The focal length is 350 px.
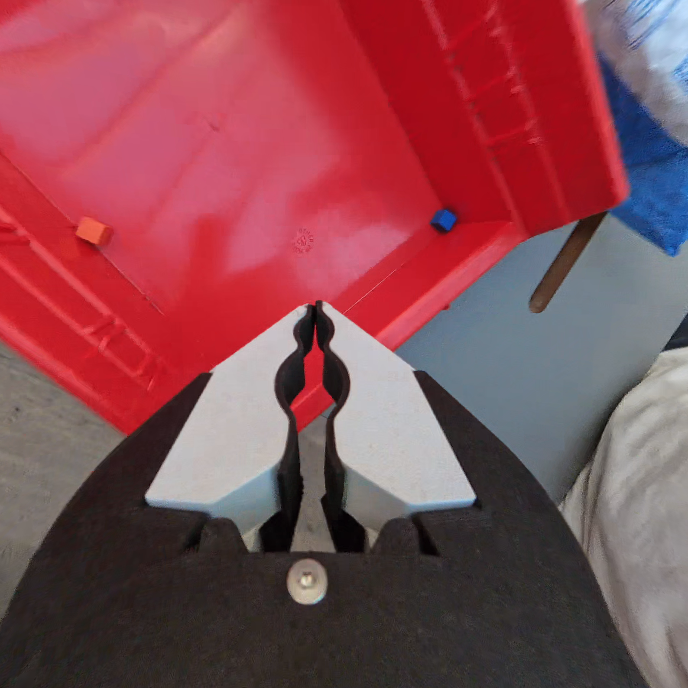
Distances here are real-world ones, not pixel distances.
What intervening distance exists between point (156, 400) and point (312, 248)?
12.9cm

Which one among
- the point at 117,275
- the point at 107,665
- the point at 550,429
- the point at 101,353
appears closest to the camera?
the point at 107,665

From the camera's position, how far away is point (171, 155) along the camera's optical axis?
6.92 inches

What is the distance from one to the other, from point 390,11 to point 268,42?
63 millimetres

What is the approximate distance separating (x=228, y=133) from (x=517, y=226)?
16.9 centimetres

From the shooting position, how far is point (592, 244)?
30.1 cm

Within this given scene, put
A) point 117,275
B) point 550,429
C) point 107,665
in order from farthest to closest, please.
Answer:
point 550,429, point 117,275, point 107,665

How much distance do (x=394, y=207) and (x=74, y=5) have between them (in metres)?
0.186

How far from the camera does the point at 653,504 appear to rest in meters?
0.279

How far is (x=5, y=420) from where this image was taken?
35.31 inches

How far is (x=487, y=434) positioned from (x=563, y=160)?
0.148 m

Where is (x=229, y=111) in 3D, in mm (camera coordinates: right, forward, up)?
(-62, 180, 125)

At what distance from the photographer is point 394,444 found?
77mm

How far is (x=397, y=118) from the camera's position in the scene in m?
0.212

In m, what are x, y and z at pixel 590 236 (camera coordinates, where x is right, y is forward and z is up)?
(0.198, 0.297, 0.088)

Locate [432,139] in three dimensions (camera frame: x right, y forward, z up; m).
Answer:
(0.050, 0.206, 0.120)

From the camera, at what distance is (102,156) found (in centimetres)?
16.5

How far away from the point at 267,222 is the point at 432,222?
0.360ft

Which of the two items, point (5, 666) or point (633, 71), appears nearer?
point (5, 666)

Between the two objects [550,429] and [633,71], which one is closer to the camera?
[633,71]

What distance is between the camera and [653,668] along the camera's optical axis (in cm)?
26.1

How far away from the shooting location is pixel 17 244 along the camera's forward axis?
0.118 meters

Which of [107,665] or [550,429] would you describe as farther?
[550,429]
